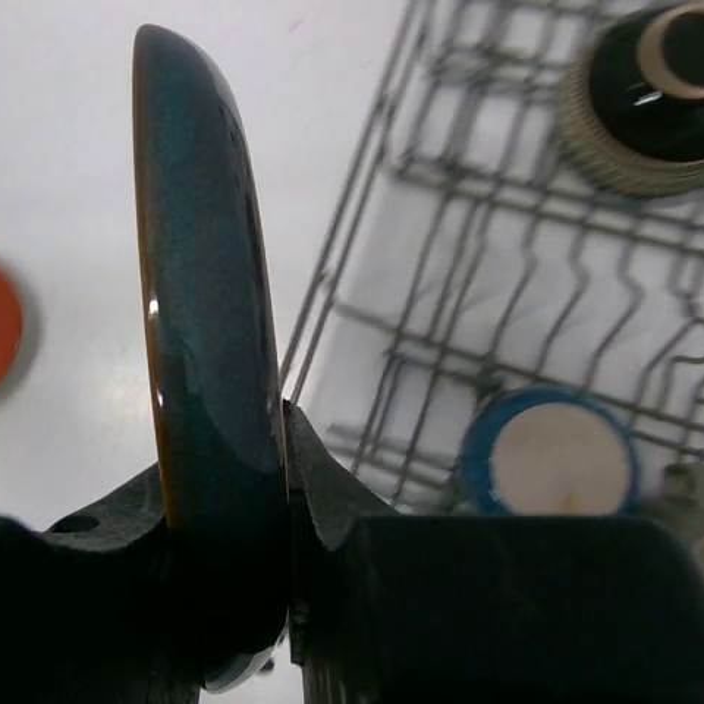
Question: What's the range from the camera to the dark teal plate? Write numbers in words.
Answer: eight centimetres

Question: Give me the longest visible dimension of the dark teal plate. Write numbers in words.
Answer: eleven centimetres

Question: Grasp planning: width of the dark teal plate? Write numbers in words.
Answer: two centimetres

